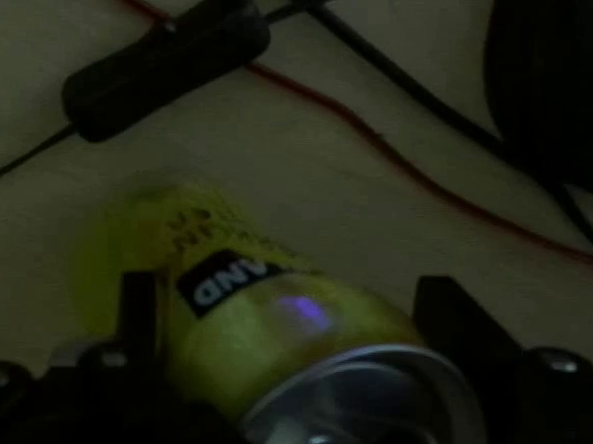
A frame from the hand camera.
Question: Which of these is closer to the viewer: point 81,323 or point 260,268?
Answer: Point 260,268 is closer.

Question: Has point 268,79 got more than 6 inches of space between it and the camera? Reply YES or NO.
Answer: YES

Question: Need depth of point 31,154 from the camera. No need to be exact.
Answer: 9 inches or so.

